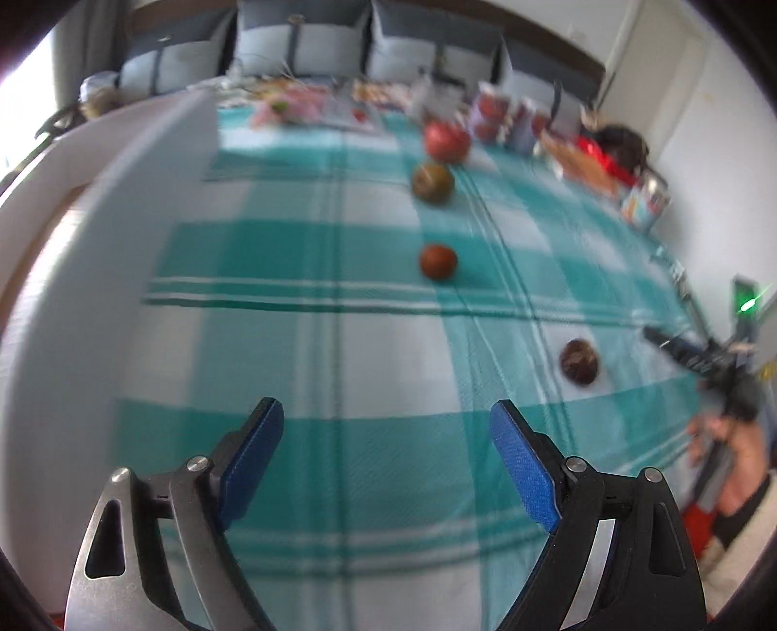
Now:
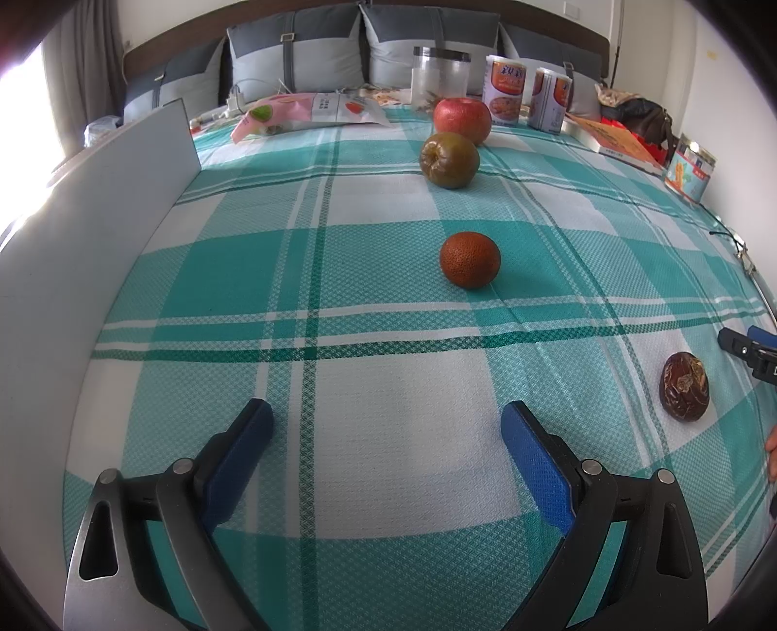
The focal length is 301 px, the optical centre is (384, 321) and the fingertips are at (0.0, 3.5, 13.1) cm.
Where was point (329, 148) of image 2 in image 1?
[337, 152]
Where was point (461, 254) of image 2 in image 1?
[431, 259]
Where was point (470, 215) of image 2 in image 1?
[441, 227]
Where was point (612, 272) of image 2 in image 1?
[538, 279]
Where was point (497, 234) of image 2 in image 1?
[458, 244]
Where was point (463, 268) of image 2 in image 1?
[432, 268]
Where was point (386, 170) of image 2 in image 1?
[383, 180]
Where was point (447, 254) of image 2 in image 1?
[423, 257]
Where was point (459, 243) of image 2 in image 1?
[431, 251]
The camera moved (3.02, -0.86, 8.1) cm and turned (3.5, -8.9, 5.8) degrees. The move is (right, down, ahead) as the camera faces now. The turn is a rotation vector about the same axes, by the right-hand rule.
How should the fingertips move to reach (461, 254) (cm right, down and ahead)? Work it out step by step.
In image 1: (431, 259)
Lens distortion: too large to triangulate
Depth ≈ 13.6 cm
Right of the camera ≈ 3.6 cm
Down from the camera ≈ -3.2 cm
Offset = (right, down, depth) - fingertips = (3.6, -3.2, 13.6) - (0.0, 3.5, 13.1) = (3.6, -6.7, 0.5) cm
Is that point where the fingertips would close? no
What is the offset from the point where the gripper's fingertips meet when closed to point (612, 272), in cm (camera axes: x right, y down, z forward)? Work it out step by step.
In image 1: (538, 279)
Lens distortion: too large to triangulate
Depth ≈ 16.3 cm
Right of the camera ≈ 15.8 cm
Down from the camera ≈ -3.4 cm
Offset = (right, down, depth) - fingertips = (15.8, -3.4, 16.3) - (0.0, 3.5, 13.1) = (15.8, -6.9, 3.2) cm
Is that point where the fingertips would close? no
